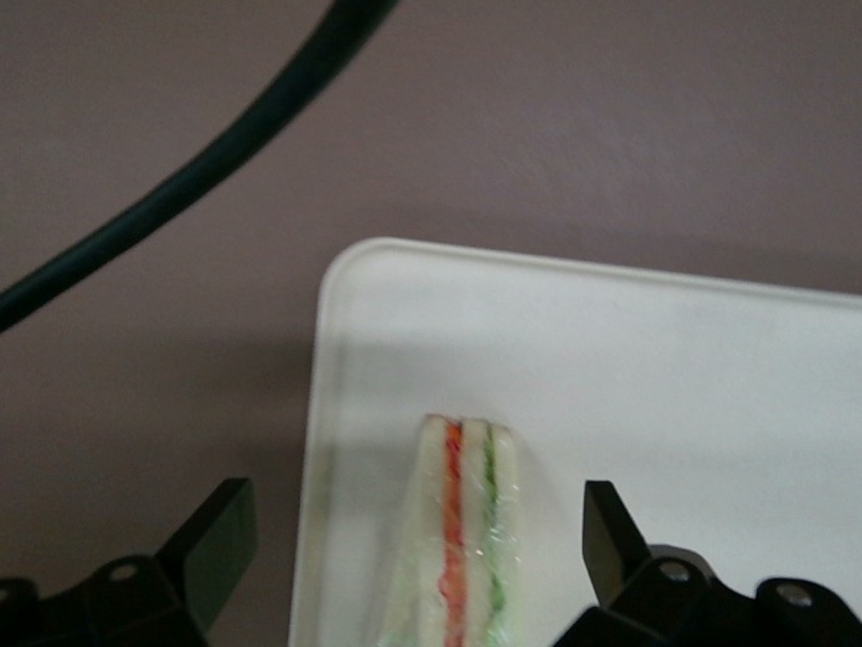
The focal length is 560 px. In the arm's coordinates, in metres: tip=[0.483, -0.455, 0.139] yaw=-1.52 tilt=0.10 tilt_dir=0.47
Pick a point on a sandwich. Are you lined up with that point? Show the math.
Sandwich: pixel (464, 532)
Spot straight below the gripper: (451, 390)
Offset right in the image: about 0.008 m
Offset up in the image: about -0.052 m
Image right, in the arm's axes = (cos(yaw), sin(yaw)) = (cos(-1.52), sin(-1.52)) = (0.051, -0.999)
Image up, in the arm's axes = (-sin(yaw), cos(yaw)) = (0.999, 0.051)
Move = offset right * image right + offset up * image up = 0.008 * (0.051, -0.999) + (-0.052) * (0.999, 0.051) = (-0.052, -0.011) m
New position = tip + move = (0.483, -0.455) + (-0.052, -0.011) = (0.431, -0.466) m
Length of the move = sqrt((-0.052)^2 + (-0.011)^2) = 0.053 m
Lined up (within 0.02 m)? 0.053 >= 0.02, so no
